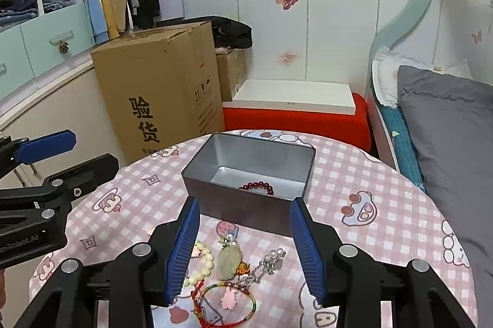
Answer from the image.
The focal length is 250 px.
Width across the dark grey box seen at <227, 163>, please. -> About 11.3 cm
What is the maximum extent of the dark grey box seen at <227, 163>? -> About 15.9 cm
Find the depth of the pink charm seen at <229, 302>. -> About 21.2 cm
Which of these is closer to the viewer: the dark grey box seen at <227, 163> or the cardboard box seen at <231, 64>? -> The dark grey box
